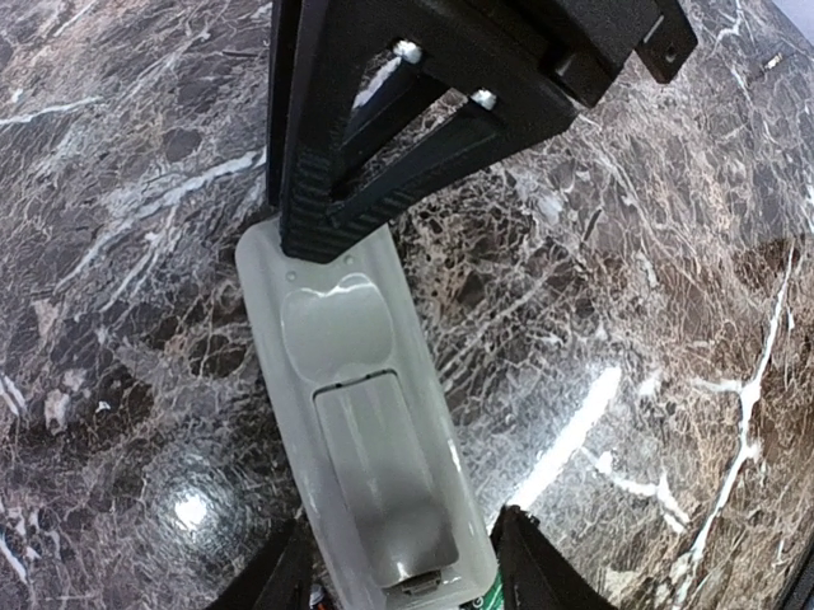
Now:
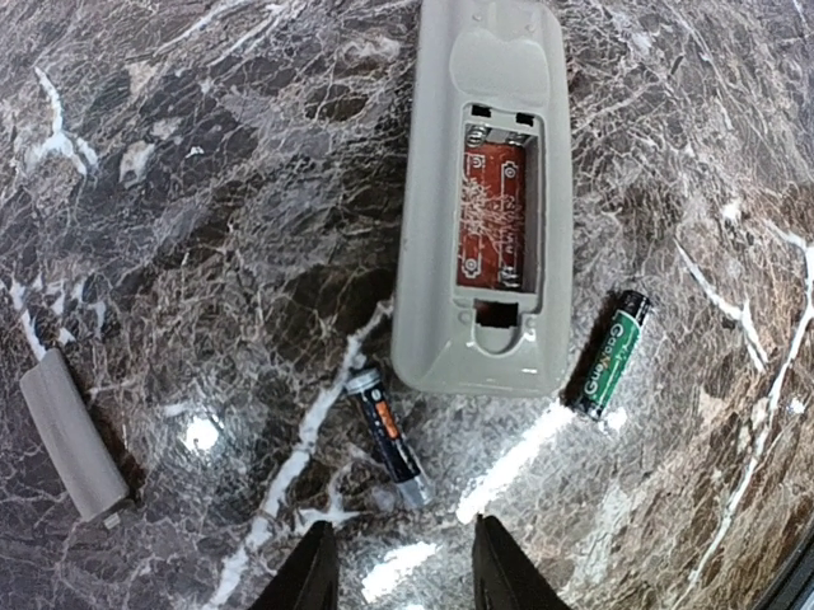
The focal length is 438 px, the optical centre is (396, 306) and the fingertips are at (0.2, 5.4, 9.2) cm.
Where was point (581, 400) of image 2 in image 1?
[472, 609]
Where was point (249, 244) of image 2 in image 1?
[163, 496]
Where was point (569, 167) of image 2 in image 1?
[439, 409]
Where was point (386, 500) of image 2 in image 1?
out of view
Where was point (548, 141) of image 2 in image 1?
[407, 393]
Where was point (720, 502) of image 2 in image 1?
out of view
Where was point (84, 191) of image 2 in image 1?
[20, 431]
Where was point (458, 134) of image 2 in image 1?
[318, 426]
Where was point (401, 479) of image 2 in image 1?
out of view
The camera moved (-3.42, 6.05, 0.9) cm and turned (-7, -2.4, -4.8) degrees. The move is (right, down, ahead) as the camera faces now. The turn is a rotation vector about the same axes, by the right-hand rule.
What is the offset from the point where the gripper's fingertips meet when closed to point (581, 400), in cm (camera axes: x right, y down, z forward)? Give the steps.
Match in image 1: (472, 609)
Lens distortion: too large to triangulate
Depth ≈ 12.2 cm
Right of the camera ≈ 5.6 cm
Down from the camera ≈ 2.8 cm
From the fingertips = (right, down, depth) - fingertips = (5.6, 2.8, 12.2) - (0.2, 5.4, 9.2) = (5.4, -2.6, 3.0) cm
Would the fingertips close on that exact spot? no
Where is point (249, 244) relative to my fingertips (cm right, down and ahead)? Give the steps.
Match in image 1: (163, 496)
Lens distortion: too large to triangulate
Depth ≈ 12.4 cm
Right of the camera = (x - centre x) × depth / focal length = (249 - 396) × 12.4 / 438 = -4.2 cm
Down from the camera = (y - centre y) × depth / focal length = (244 - 306) × 12.4 / 438 = -1.8 cm
From the fingertips = (right, down, depth) - fingertips = (-4.2, -1.8, 12.4) - (0.2, 5.4, 9.2) = (-4.4, -7.2, 3.2) cm
Would the fingertips close on that exact spot? no
